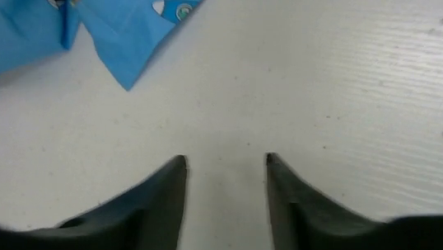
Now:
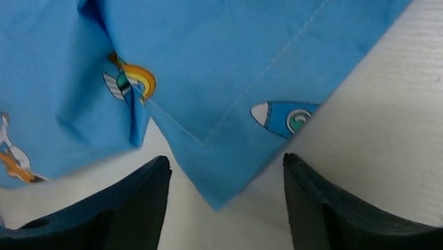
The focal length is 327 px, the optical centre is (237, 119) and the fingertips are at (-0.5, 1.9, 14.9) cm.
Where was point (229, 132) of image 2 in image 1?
[136, 21]
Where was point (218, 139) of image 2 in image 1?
[128, 27]
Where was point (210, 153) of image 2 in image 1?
[123, 42]
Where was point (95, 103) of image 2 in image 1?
[33, 6]
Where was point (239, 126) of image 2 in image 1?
[143, 16]
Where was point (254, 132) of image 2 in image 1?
[153, 20]
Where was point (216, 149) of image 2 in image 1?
[126, 36]
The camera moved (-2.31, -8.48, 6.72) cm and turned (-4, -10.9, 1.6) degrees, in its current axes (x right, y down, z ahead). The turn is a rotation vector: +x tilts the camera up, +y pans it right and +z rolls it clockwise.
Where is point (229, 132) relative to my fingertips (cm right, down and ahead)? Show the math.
In image 1: (136, 21)
Lens distortion: small
Corrected for the turn = (136, 21) rotated by (4, 10.9, -1.6) degrees = (197, 2)
Parallax in y = 2 - 132 = -130 px
Pixels from centre = 2 - 119 = -117 px
Depth = (focal length × move down - pixels from centre × move ahead) / parallax = (327 × (-8.48) - (-117) × 6.72) / (-130) = (-2772.96 - (-786.24)) / (-130) = -1986.72 / (-130) = 15.3 cm
Right of the camera = (x - centre x) × depth / focal length = (229 - 237) × 15.3 / 327 = -0.4 cm
Down from the camera = (y - centre y) × depth / focal length = (132 - 119) × 15.3 / 327 = 0.6 cm
From the fingertips = (right, down, depth) - fingertips = (-0.4, 0.6, 15.3) - (-0.5, 1.9, 14.9) = (0.1, -1.3, 0.4) cm
Would the fingertips close on that exact spot? maybe
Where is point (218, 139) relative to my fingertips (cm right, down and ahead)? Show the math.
In image 1: (128, 27)
Lens distortion: small
Corrected for the turn = (128, 27) rotated by (4, 10.9, -1.6) degrees = (189, 9)
Parallax in y = 9 - 139 = -130 px
Pixels from centre = 9 - 119 = -110 px
Depth = (focal length × move down - pixels from centre × move ahead) / parallax = (327 × (-8.48) - (-110) × 6.72) / (-130) = (-2772.96 - (-739.2)) / (-130) = -2033.76 / (-130) = 15.6 cm
Right of the camera = (x - centre x) × depth / focal length = (218 - 237) × 15.6 / 327 = -0.9 cm
Down from the camera = (y - centre y) × depth / focal length = (139 - 119) × 15.6 / 327 = 1.0 cm
From the fingertips = (right, down, depth) - fingertips = (-0.9, 1.0, 15.6) - (-0.5, 1.9, 14.9) = (-0.4, -0.9, 0.7) cm
Would the fingertips close on that exact spot? maybe
